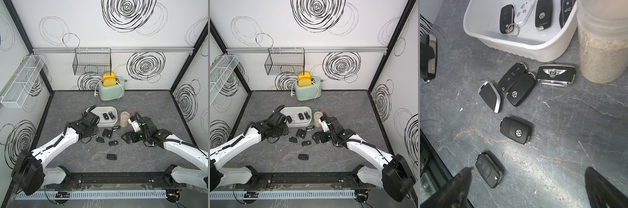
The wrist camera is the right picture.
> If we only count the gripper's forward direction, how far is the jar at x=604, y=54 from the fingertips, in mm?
58
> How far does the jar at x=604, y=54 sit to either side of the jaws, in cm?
7 to the right
